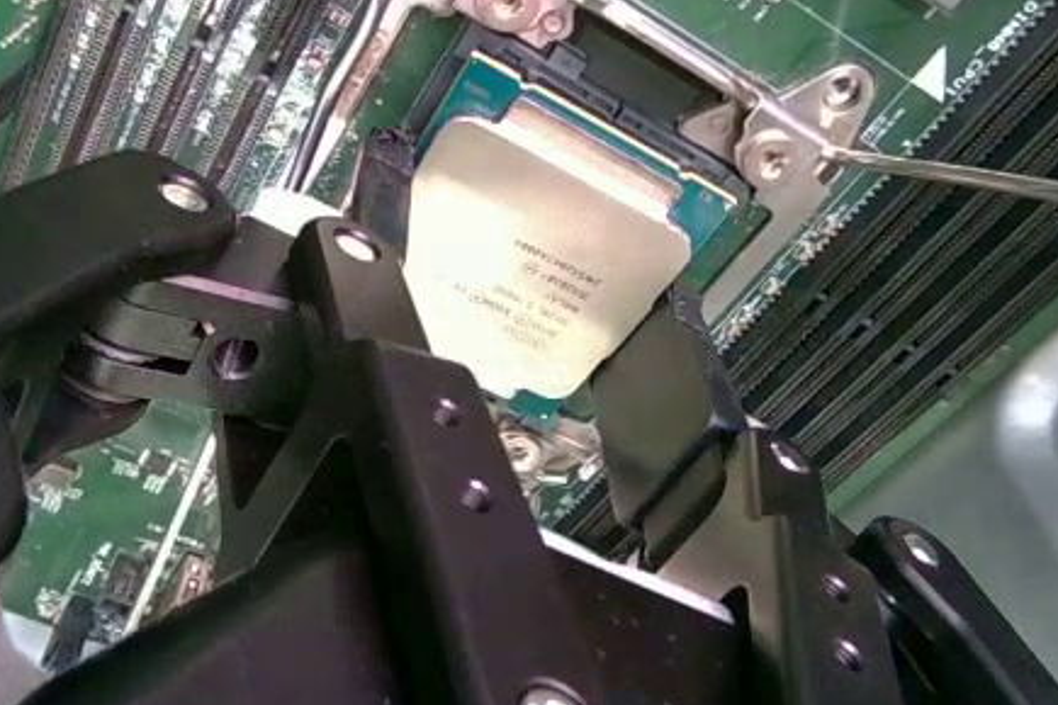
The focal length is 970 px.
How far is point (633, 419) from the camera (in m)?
0.15
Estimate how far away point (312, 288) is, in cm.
10.7
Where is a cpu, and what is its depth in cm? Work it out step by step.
Location: (546, 237)
Edge pixels: (411, 177), (645, 311)
Size in the image = √((645 − 411)² + (311 − 177)²) = 270 px
Real size ≈ 4.3 cm
Depth = focal length × real size ÷ size in the image = 970 × 4.3 ÷ 270 = 15.4 cm
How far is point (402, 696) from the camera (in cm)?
6.7
